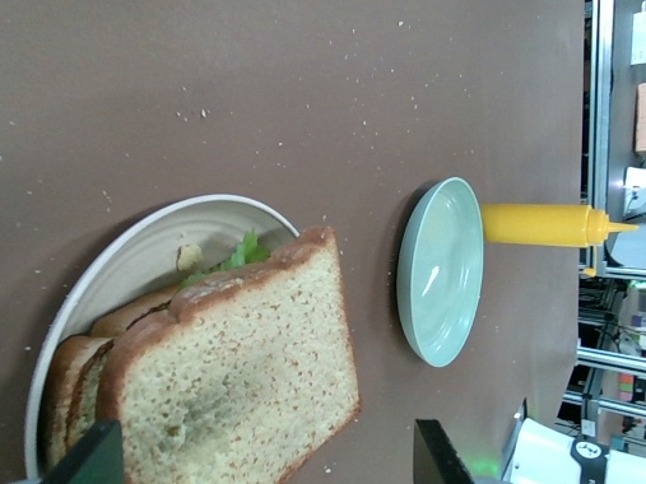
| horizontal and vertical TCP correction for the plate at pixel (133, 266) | Left 71mm; up 44mm |
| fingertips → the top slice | 56mm |
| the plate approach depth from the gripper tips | 77mm |
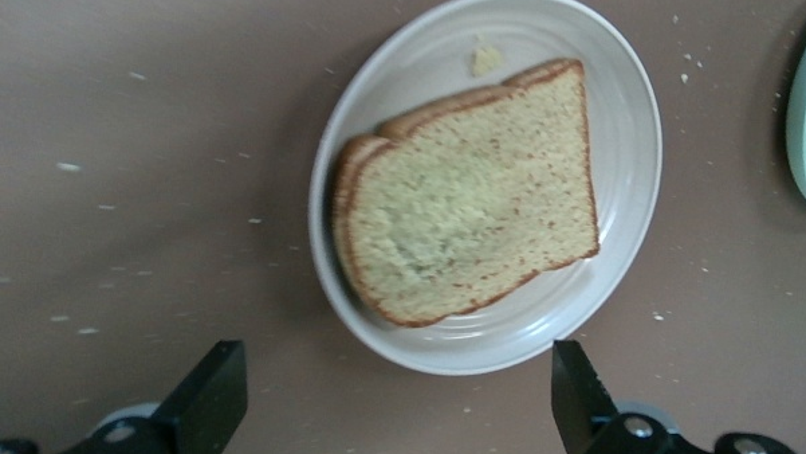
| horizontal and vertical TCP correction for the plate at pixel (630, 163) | Right 123mm; up 46mm |
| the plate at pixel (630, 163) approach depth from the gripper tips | 137mm |
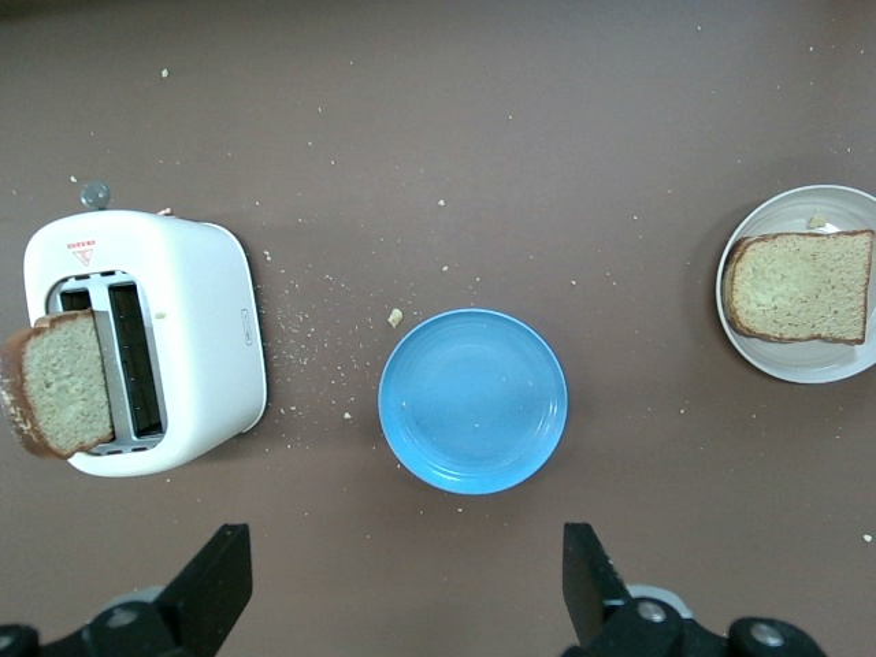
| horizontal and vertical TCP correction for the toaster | Left 240mm; up 16mm |
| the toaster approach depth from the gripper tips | 279mm |
